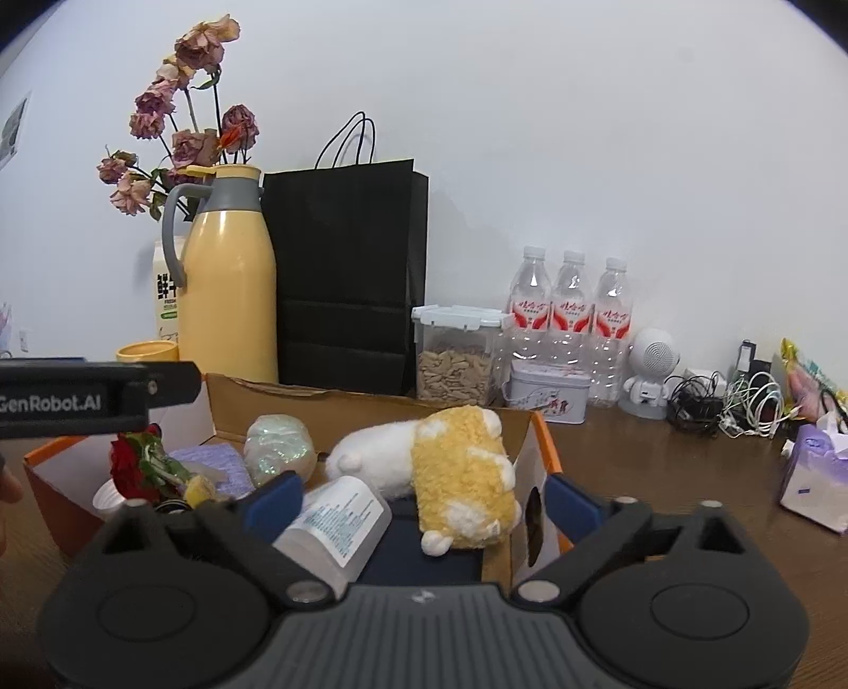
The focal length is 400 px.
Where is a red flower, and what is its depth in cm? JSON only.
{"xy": [127, 477], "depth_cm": 17.2}
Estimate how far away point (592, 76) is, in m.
0.448
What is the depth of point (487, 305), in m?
0.598
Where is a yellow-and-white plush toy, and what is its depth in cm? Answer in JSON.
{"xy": [464, 475], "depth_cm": 19.6}
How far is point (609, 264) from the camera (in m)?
0.519
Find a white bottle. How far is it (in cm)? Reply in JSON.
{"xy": [614, 302], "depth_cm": 51.6}
